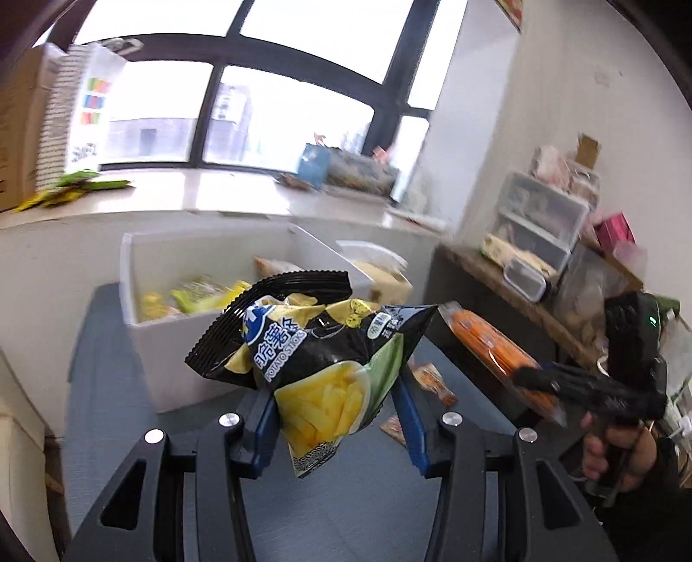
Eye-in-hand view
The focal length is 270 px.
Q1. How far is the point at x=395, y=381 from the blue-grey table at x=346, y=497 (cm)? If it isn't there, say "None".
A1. Just about 18.3 centimeters.

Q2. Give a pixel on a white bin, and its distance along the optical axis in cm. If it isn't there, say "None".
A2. x=147, y=267, 31.3 centimeters

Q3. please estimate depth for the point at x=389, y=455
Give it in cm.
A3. It's 26.3 centimeters away.

